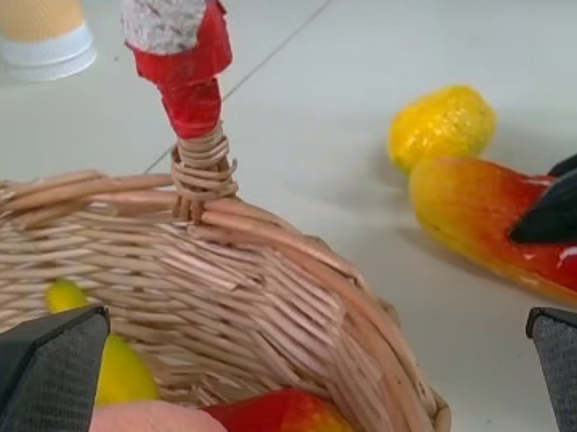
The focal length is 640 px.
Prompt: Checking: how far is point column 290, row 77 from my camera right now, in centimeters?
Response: 47.8 centimeters

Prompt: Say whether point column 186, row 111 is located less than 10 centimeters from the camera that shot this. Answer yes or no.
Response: no

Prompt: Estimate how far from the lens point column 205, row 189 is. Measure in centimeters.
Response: 18.7 centimeters

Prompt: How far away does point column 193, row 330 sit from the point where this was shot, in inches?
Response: 8.7 inches

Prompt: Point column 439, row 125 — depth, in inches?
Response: 13.7 inches

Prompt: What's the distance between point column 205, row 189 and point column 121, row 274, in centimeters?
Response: 5.4 centimeters

